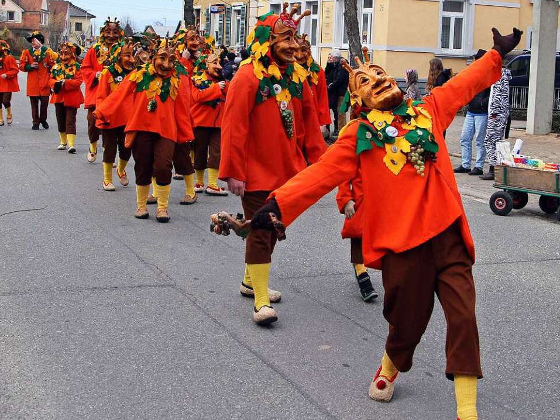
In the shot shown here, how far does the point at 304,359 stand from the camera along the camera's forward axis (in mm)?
5253

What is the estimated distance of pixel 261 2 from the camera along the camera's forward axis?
123ft

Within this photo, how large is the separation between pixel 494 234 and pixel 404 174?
5.26 meters

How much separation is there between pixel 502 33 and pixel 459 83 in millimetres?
26811

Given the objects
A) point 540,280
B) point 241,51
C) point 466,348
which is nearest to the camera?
point 466,348

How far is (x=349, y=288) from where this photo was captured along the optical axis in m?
6.93

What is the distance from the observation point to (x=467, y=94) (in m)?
4.62

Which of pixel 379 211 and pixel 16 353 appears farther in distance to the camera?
pixel 16 353

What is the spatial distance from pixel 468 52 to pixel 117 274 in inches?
965

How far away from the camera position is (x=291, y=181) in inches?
172

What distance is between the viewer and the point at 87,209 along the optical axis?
10.1 m

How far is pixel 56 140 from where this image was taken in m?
17.8

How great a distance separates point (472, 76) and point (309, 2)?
30.0 metres

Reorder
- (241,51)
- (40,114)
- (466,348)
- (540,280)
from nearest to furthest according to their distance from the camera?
(466,348)
(540,280)
(241,51)
(40,114)

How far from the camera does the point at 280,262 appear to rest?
7739mm

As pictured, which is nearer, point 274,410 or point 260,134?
point 274,410

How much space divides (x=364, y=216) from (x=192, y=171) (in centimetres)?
649

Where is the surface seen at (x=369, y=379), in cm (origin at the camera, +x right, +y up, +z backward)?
(50, -95, -494)

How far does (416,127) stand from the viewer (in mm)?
4323

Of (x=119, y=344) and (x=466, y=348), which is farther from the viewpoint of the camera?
(x=119, y=344)

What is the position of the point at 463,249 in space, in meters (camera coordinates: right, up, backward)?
(0.87, -0.19, -4.20)

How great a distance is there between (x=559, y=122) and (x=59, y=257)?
609 inches

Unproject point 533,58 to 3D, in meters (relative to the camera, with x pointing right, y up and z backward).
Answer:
(5.56, 3.32, -19.40)
